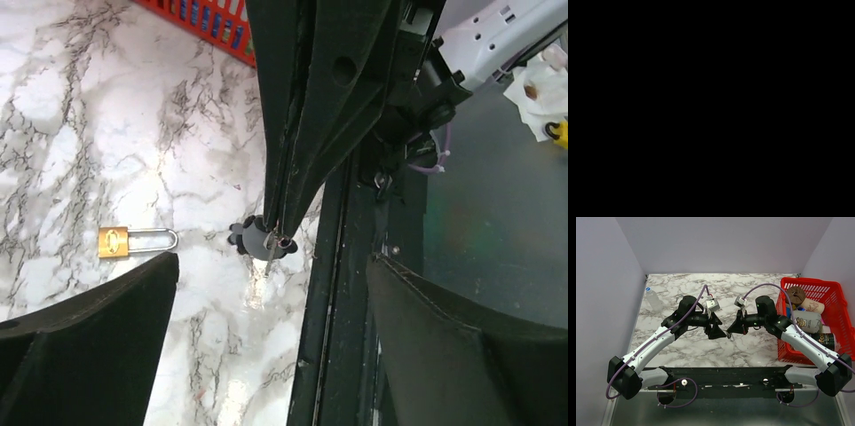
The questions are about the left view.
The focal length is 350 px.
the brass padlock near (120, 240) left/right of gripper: left
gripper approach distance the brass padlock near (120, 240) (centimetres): 11.5
